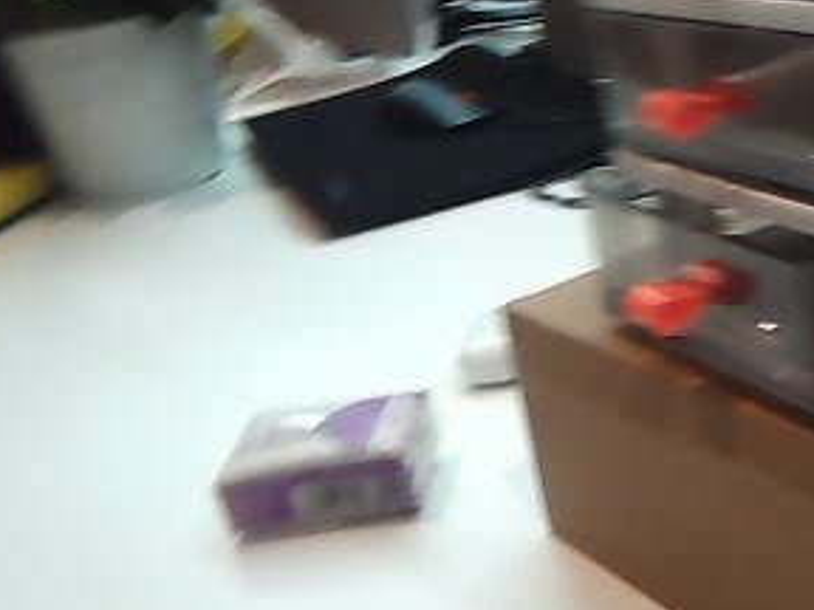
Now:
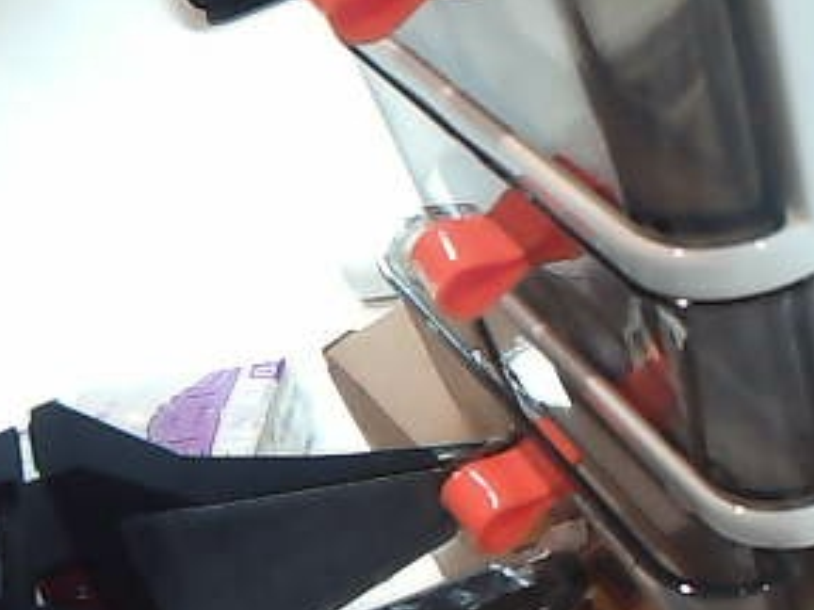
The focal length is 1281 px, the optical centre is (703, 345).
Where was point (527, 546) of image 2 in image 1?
[685, 347]
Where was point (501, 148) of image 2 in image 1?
[729, 8]
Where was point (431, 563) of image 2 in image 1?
[548, 516]
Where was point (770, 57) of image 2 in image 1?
out of view
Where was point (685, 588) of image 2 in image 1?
out of view
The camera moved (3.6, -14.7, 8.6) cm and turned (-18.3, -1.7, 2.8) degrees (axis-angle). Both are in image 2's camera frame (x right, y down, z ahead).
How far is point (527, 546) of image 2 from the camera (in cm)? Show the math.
Same point in image 1: (685, 347)
Lens distortion: small
With the camera's turn undone = (685, 347) rotated by (18.3, 1.7, -2.8) degrees = (713, -76)
Shift in y = -76 − 546 = -622 px
Pixels from centre = -76 − 345 = -421 px
Depth = (focal length × move down − pixels from centre × move ahead) / shift = (1281 × (-14.7) − (-421) × 8.6) / (-622) = (-18830.7 − (-3620.6)) / (-622) = -15210.1 / (-622) = 24.5 cm
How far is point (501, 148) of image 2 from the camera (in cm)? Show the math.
Same point in image 1: (729, 8)
Lens distortion: small
With the camera's turn undone = (729, 8) rotated by (18.3, 1.7, -2.8) degrees = (744, -491)
Shift in y = -491 − 148 = -639 px
Pixels from centre = -491 − 345 = -836 px
Depth = (focal length × move down − pixels from centre × move ahead) / shift = (1281 × (-14.7) − (-836) × 8.6) / (-639) = (-18830.7 − (-7189.6)) / (-639) = -11641.1 / (-639) = 18.2 cm
